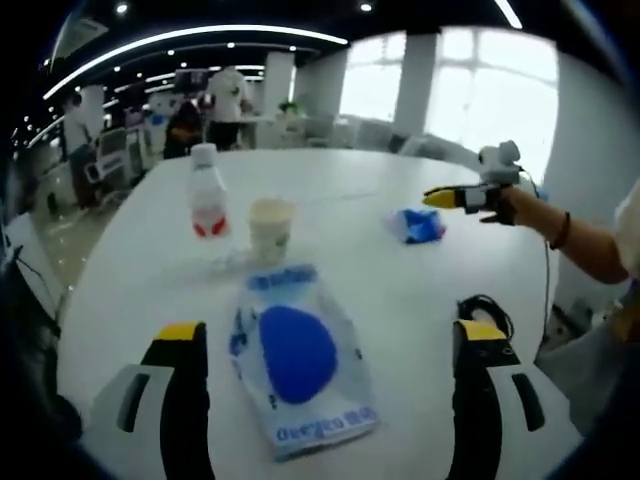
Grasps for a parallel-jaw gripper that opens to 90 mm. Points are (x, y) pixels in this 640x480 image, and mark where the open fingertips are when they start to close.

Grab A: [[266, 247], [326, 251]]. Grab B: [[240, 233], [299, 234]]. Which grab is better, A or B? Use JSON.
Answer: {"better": "B", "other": "finger_hits_object"}

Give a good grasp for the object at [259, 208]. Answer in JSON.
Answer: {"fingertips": [[242, 229], [299, 227]]}

